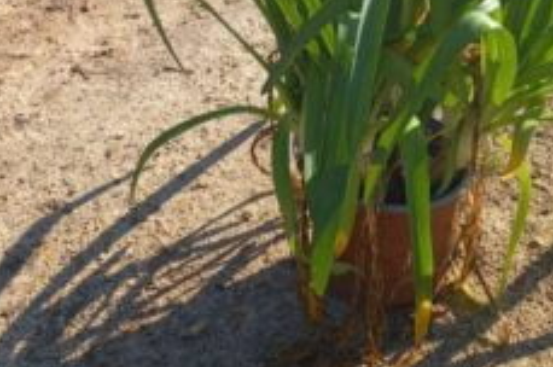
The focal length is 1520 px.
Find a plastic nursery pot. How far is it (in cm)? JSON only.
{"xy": [402, 247], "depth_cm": 217.1}
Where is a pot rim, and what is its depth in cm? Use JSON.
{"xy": [435, 201], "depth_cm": 215.2}
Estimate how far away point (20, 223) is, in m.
2.48
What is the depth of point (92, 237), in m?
2.44
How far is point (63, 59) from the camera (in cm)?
295.1
